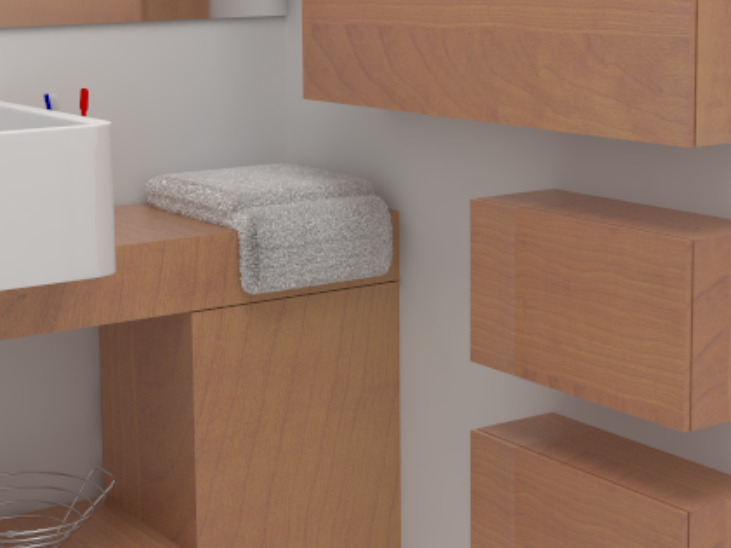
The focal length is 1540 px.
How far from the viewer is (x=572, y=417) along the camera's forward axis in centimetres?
241

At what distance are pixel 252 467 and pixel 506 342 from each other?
576mm

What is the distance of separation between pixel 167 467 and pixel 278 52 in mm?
826

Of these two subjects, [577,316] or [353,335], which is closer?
[577,316]

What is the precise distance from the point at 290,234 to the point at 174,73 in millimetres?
466

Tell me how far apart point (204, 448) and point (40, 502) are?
32 centimetres

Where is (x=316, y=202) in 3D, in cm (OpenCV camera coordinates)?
(-8, -12, 260)

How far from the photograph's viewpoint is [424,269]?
267 centimetres

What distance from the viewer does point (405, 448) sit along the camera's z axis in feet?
9.13

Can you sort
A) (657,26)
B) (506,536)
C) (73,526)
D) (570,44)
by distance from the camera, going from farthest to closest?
(73,526) → (506,536) → (570,44) → (657,26)

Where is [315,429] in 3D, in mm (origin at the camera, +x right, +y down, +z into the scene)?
(-88, 265, 2678)

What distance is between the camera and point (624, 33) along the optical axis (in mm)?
1986

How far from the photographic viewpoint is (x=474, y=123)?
251 cm

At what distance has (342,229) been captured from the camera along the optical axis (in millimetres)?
2597

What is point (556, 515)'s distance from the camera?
222cm

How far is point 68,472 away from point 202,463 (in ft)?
1.25

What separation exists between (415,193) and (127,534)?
77 cm

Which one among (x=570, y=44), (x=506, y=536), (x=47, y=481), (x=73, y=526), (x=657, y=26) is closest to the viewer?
(x=657, y=26)

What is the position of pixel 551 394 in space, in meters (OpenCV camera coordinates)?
(0.28, 0.18, 2.45)

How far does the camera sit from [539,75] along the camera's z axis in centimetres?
213

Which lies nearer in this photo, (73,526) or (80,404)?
(73,526)

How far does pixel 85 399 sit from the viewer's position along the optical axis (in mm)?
2812
